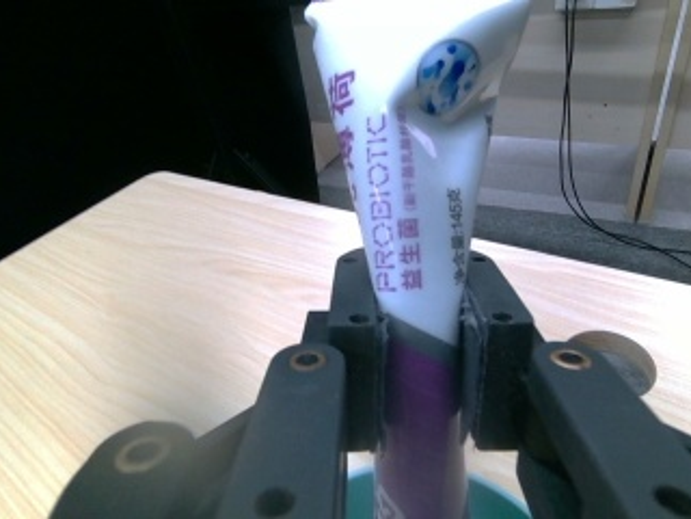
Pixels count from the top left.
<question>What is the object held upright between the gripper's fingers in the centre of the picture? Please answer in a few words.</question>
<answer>A toothpaste tube</answer>
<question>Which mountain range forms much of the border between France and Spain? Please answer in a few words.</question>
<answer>The Pyrenees</answer>
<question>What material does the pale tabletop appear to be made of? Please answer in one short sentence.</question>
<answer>The tabletop appears to be made of light-coloured wood.</answer>
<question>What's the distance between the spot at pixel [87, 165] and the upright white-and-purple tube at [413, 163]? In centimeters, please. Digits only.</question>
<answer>126.1</answer>
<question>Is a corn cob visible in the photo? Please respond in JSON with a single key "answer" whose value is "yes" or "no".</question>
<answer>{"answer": "no"}</answer>
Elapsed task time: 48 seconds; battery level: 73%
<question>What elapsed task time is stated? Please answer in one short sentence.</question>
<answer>The stated elapsed task time is 48 seconds.</answer>
